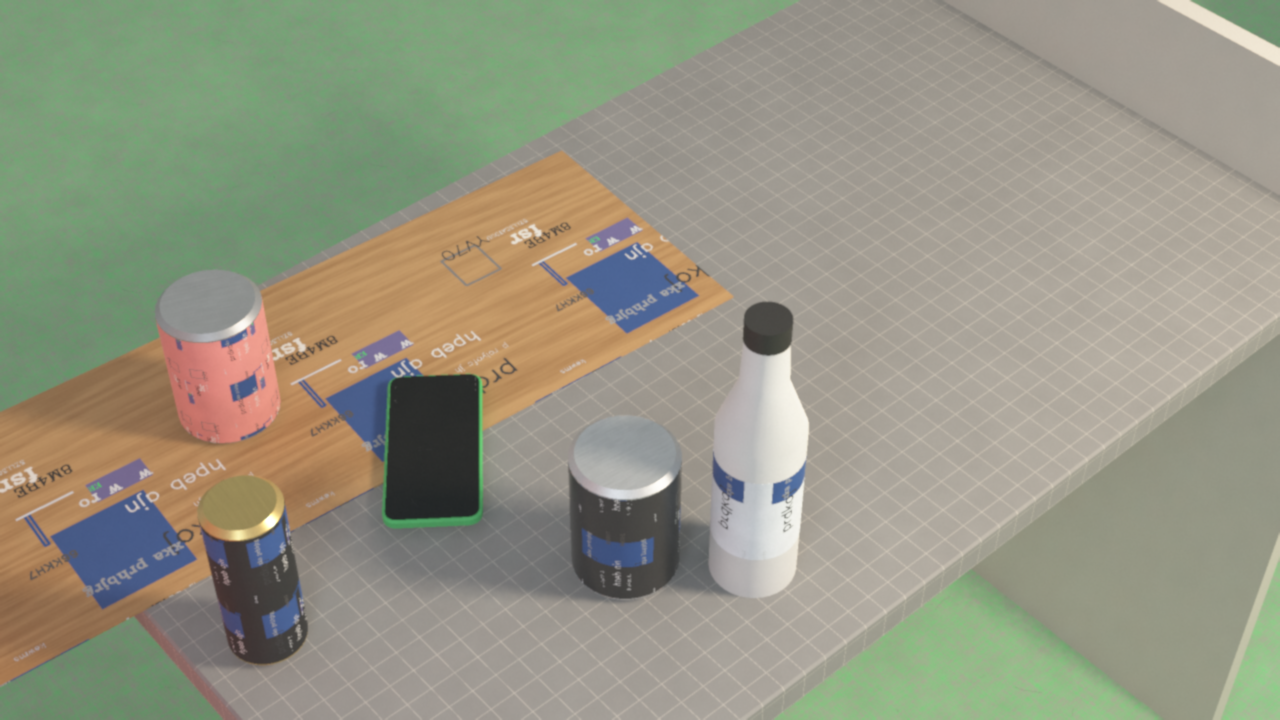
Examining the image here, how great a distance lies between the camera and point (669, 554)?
1.293m

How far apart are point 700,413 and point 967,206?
327mm

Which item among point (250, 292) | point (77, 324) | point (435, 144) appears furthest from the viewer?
point (435, 144)

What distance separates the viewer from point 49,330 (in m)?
2.502

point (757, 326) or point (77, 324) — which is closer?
point (757, 326)

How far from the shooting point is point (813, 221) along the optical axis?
1.589 m

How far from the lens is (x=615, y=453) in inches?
49.41

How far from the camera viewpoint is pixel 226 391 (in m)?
1.367

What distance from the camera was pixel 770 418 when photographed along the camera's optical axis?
1.202 metres

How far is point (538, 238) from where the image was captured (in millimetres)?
1571

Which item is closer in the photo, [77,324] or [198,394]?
[198,394]

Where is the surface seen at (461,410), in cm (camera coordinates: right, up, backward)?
(-13.1, -3.7, -142.1)

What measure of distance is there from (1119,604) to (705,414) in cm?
79.2

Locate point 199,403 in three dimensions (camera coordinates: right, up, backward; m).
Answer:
(-0.312, -0.031, -1.376)

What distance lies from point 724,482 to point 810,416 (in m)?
0.203

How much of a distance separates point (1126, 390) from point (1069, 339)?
6.4 centimetres

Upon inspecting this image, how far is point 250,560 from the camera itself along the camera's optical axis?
1.191m
